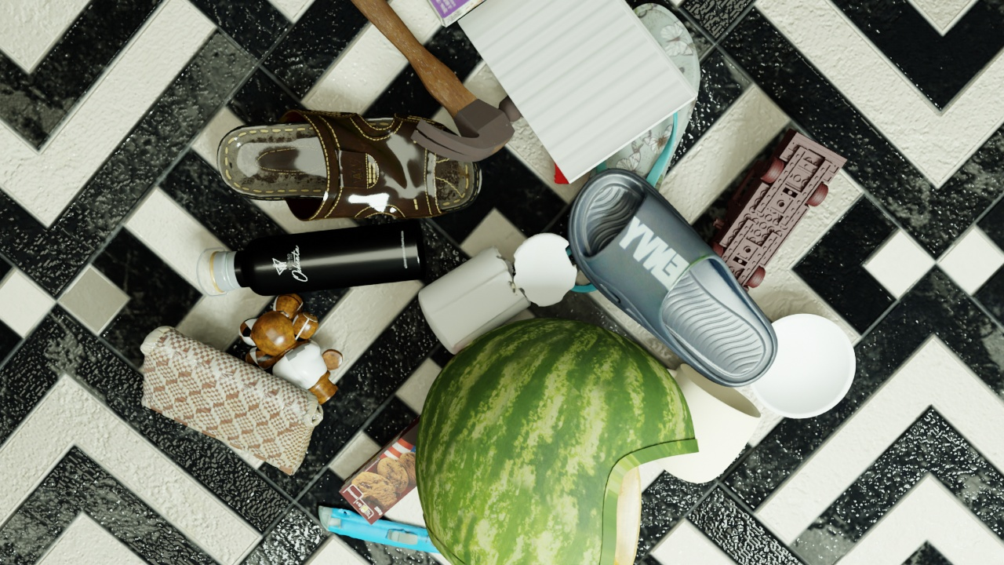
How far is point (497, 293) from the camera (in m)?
0.686
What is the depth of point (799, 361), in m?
0.744
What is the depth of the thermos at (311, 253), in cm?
73.5
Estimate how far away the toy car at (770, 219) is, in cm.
73.0
